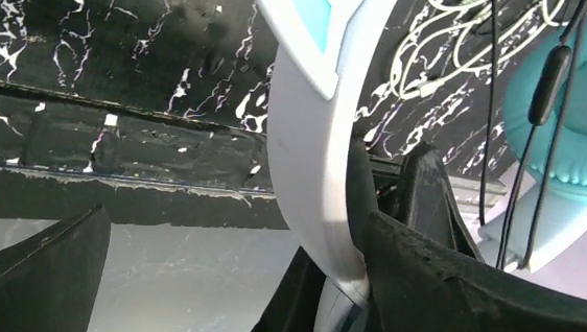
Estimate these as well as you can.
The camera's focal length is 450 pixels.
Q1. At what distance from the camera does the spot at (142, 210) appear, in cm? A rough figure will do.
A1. I'd say 42 cm.

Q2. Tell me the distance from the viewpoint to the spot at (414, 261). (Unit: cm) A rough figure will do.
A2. Approximately 11 cm.

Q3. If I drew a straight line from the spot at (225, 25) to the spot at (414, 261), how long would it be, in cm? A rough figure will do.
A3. That's roughly 28 cm.

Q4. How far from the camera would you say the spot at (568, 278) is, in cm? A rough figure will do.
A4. That's 72 cm.

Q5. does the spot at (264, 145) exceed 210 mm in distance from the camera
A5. Yes.

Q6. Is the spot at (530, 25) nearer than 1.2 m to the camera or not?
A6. Yes.

